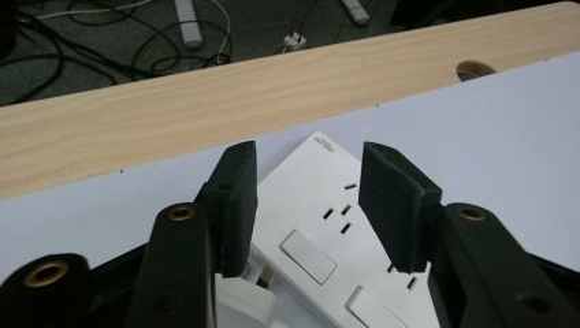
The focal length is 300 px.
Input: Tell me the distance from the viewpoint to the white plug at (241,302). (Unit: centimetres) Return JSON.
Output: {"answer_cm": 13.2}
